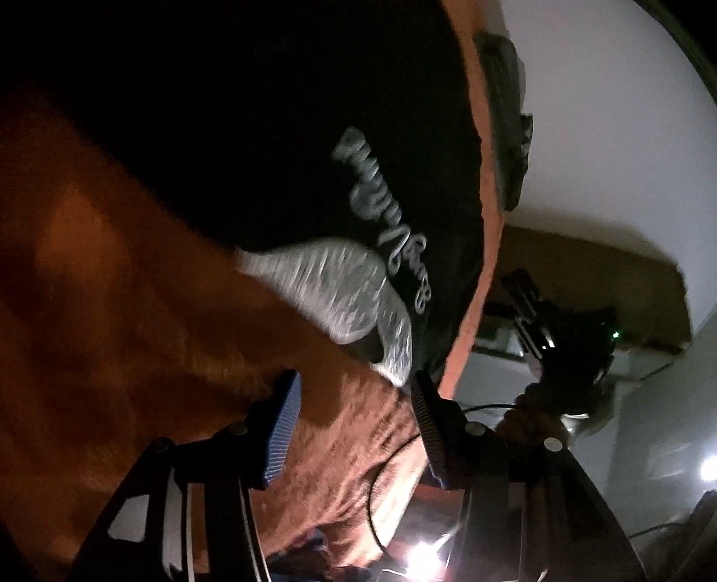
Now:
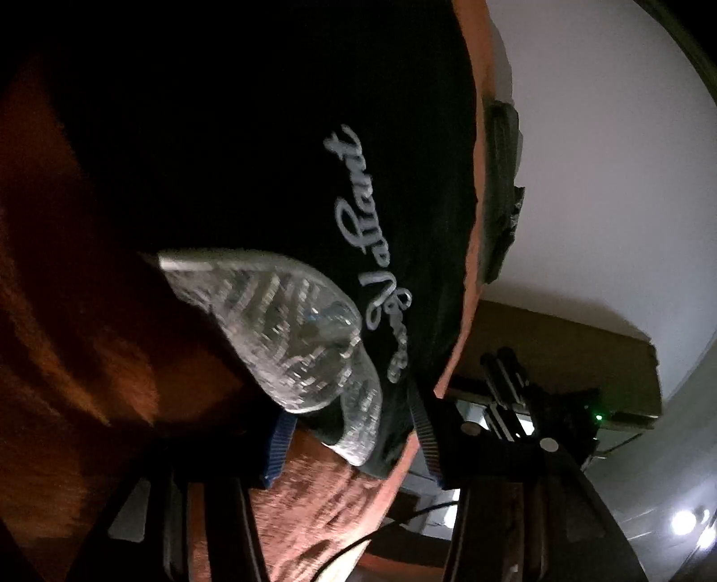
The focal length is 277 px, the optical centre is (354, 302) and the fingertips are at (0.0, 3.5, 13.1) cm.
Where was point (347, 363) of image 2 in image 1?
[379, 300]
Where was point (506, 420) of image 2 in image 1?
[532, 334]
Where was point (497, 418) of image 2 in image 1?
[523, 332]
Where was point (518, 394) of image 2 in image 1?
[535, 310]
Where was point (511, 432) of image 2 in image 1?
[537, 345]
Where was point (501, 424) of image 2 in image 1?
[528, 338]
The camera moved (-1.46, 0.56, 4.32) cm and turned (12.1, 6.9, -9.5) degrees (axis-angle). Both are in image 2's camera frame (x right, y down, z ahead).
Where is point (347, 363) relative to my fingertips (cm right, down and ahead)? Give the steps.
Match in image 1: (379, 300)
Lens distortion: small
With the camera's turn undone = (379, 300) rotated by (-12.1, -6.9, 9.5) degrees = (341, 360)
Parallax in x = 341 - 347 = -6 px, too small to triangulate
Depth ~ 13.1 cm
Right of the camera = (x - centre x) * depth / focal length = (347 - 354) * 13.1 / 277 = -0.3 cm
Down from the camera = (y - centre y) * depth / focal length = (363 - 302) * 13.1 / 277 = 2.9 cm
From the fingertips = (right, down, depth) - fingertips = (-0.3, 2.9, 13.1) - (0.0, 3.5, 13.1) = (-0.3, -0.6, 0.0) cm
Between the fingers? yes
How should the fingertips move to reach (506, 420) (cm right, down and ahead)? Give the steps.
Match in image 1: (532, 334)
Lens distortion: too large to triangulate
Depth ~ 26.0 cm
Right of the camera ~ 17.3 cm
Down from the camera ~ 13.4 cm
From the fingertips = (right, down, depth) - fingertips = (17.3, 13.4, 26.0) - (0.0, 3.5, 13.1) = (17.3, 9.9, 12.9) cm
Between the fingers? no
